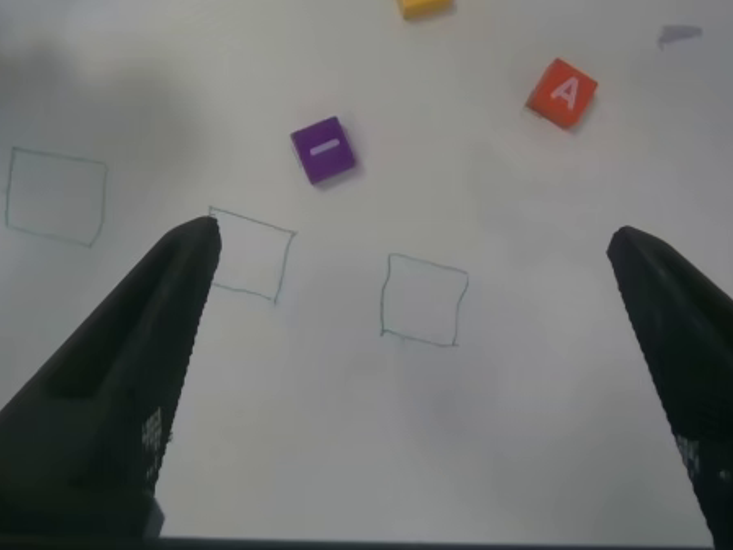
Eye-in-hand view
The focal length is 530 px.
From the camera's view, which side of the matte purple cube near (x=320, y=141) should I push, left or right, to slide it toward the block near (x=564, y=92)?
left

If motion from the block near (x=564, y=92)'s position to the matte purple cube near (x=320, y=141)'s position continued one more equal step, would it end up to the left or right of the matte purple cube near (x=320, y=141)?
left

